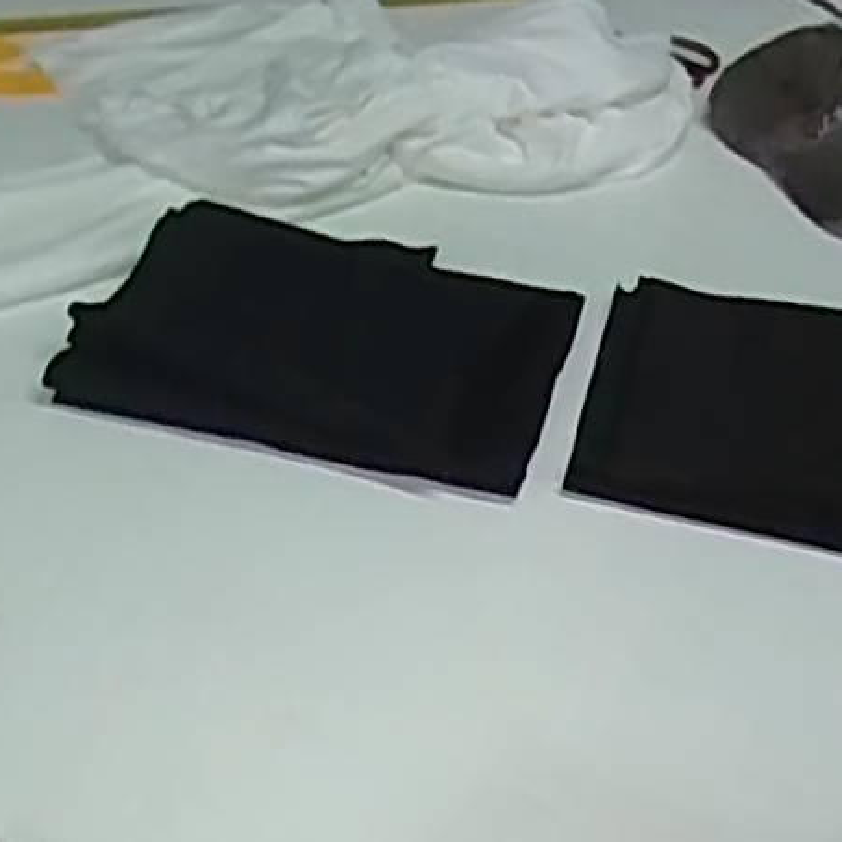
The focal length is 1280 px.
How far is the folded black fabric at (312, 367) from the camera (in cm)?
91.3
